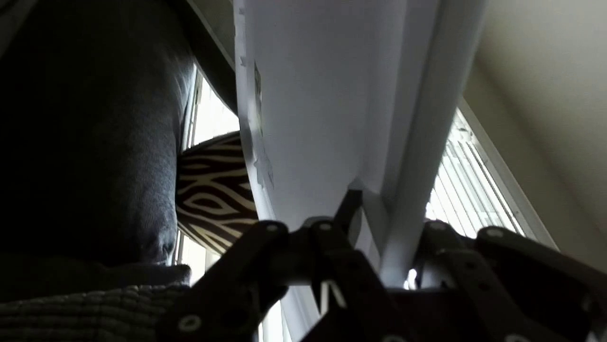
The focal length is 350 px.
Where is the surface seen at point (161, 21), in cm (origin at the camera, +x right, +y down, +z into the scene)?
(-28.6, -29.7, 68.6)

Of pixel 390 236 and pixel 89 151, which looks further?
pixel 89 151

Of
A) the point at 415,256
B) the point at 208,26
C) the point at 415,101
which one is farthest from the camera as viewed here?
the point at 208,26

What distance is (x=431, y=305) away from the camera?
9.0 centimetres

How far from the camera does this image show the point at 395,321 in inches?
2.89

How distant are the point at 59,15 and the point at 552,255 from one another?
0.660m

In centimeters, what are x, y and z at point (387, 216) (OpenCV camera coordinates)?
(3.0, 1.7, 13.1)

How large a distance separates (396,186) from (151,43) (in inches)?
24.81

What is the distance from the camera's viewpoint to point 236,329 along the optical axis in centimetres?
8.5

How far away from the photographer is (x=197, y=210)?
23.84 inches

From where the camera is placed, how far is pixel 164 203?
51.0 centimetres

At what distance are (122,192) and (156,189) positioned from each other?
0.054 metres

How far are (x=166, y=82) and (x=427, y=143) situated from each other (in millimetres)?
597

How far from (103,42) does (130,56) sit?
40 mm

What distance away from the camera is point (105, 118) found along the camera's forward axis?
0.471 m

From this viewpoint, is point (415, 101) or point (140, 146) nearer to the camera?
point (415, 101)

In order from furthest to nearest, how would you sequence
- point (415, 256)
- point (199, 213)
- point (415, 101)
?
1. point (199, 213)
2. point (415, 256)
3. point (415, 101)

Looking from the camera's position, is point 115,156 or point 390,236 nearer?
point 390,236

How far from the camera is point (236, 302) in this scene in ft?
0.289

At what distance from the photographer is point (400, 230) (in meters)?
0.126

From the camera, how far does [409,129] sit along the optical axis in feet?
0.359

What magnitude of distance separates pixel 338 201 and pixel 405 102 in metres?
0.083

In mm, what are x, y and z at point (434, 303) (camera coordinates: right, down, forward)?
(33, 34, 90)
